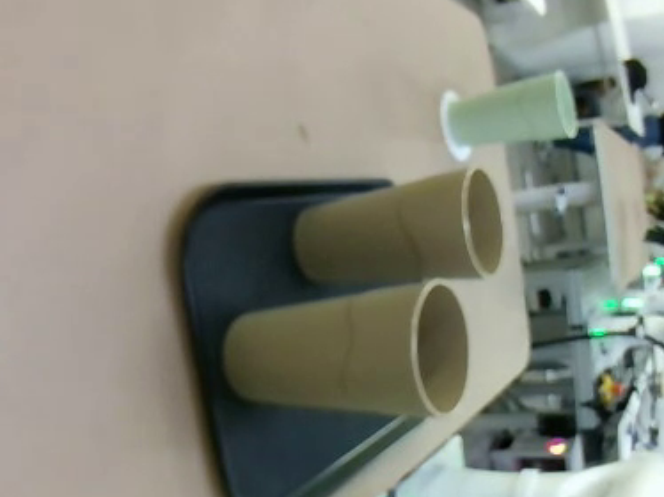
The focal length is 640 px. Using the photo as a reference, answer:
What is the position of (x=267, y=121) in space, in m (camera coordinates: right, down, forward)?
(-0.055, -0.106, 0.533)

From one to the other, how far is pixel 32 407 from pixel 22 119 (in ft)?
0.53

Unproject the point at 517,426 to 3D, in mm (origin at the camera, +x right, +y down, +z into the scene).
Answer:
(848, 813, 2814)

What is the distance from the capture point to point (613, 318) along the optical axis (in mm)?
2301

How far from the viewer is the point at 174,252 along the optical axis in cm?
43.3

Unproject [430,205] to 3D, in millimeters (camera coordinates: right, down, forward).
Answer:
(69, -31, 455)

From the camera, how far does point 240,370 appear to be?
442 mm

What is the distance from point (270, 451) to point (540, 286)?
2132 millimetres

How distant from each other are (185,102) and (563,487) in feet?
2.45

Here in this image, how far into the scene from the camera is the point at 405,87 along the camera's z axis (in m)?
0.76

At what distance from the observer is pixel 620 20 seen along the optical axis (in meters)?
3.19

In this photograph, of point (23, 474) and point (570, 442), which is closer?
point (23, 474)

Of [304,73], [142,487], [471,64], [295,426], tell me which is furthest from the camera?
[471,64]

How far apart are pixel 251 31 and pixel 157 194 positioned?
183mm

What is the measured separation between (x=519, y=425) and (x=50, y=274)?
2768mm

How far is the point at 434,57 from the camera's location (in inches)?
33.16

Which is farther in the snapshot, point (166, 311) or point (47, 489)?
point (166, 311)

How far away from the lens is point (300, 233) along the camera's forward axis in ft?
1.74

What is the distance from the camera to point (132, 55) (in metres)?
0.42

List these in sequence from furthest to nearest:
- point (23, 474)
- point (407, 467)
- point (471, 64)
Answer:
point (471, 64) → point (407, 467) → point (23, 474)

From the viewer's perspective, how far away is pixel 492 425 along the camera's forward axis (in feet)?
9.47

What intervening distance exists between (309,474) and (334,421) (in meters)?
0.06
